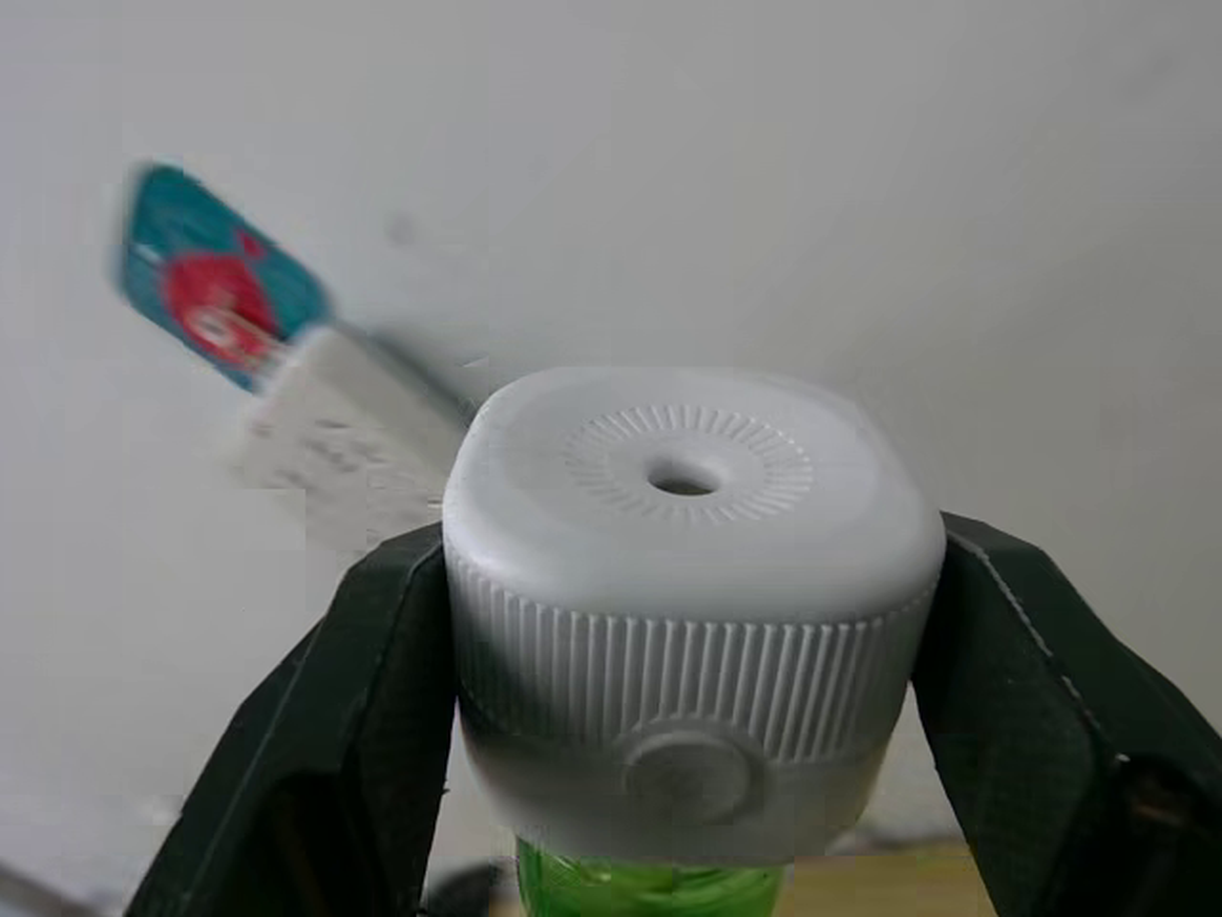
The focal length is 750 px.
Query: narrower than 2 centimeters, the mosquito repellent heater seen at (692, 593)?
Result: No.
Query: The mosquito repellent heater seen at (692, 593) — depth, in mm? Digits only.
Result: 68
